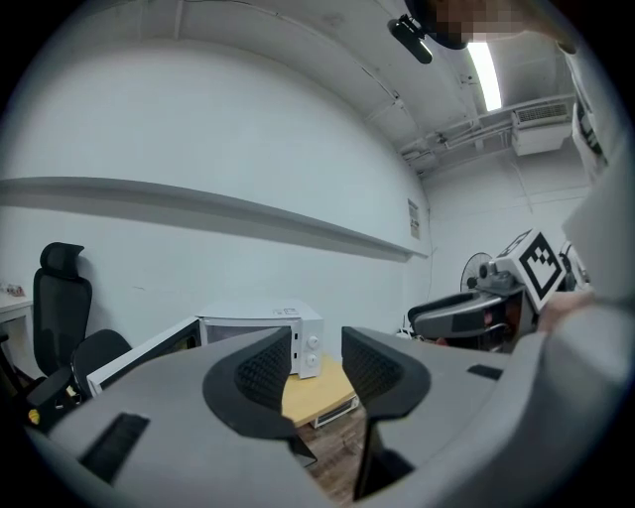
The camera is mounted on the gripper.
Where along the depth axis is the microwave seen at column 299, row 342, counting from the camera in mm? Answer: about 494 millimetres
Taking the surface at column 402, row 340 as the closer one, how much farther is the surface at column 443, row 219 in mm? Answer: about 2111 millimetres
For this image, determine the depth of the surface at column 325, row 205. Use mm. Answer: about 1025 millimetres
Which has more distance from the camera: the surface at column 390, row 205 or the surface at column 234, row 275? Answer: the surface at column 390, row 205
Does the surface at column 275, row 253 sit beyond the 2000 millimetres mark from the camera? Answer yes or no. Answer: no
